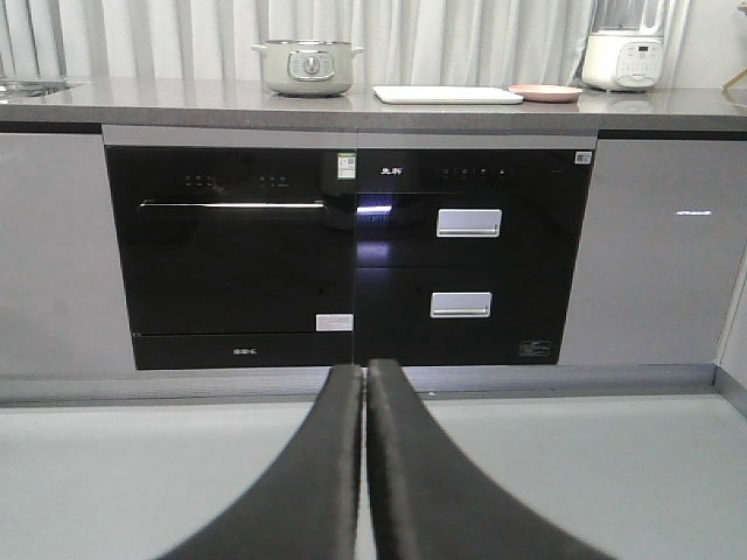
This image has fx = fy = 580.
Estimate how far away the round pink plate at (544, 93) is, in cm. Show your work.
Physical span ≈ 17.9 cm
Opposite edges: (510, 92), (580, 95)
Span in pixels = √((580 − 510)² + (95 − 92)²) = 70 px
Distance = focal length × physical span ÷ span in pixels = 580 × 17.9 ÷ 70 = 148.3 cm
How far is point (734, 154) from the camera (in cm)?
143.1
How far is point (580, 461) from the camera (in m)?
1.477
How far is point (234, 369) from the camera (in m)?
1.608
